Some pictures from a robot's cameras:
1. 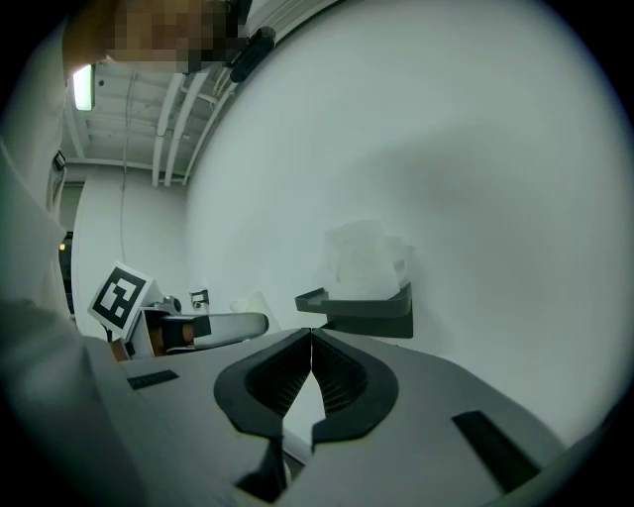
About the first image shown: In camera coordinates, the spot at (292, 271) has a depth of 0.366 m.
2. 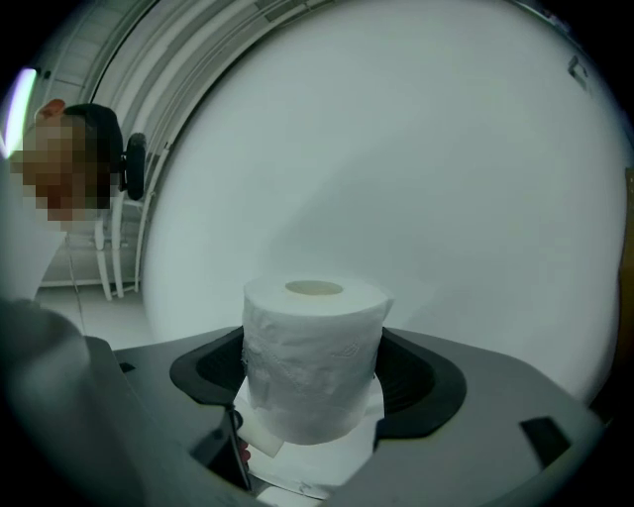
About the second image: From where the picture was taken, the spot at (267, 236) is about 0.304 m away.
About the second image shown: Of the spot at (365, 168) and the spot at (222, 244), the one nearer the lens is the spot at (365, 168).
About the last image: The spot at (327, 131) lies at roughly 0.251 m from the camera.
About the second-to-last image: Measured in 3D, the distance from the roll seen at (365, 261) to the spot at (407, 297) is 0.066 m.
